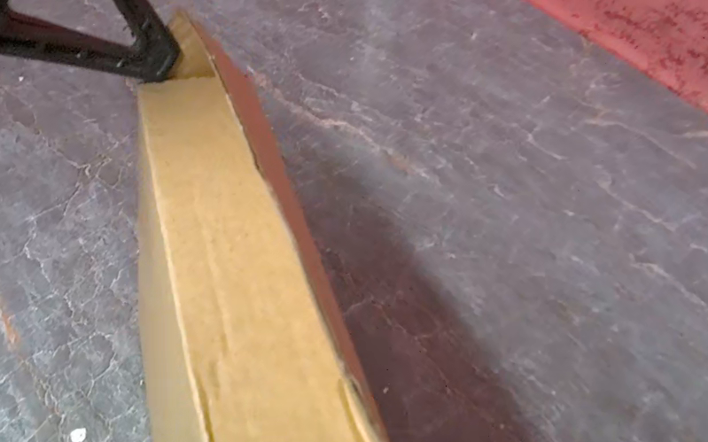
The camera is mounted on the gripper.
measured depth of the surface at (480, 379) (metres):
0.32
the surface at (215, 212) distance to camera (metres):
0.17
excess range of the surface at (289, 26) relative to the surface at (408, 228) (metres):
0.16
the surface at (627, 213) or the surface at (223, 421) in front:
surface at (223, 421)
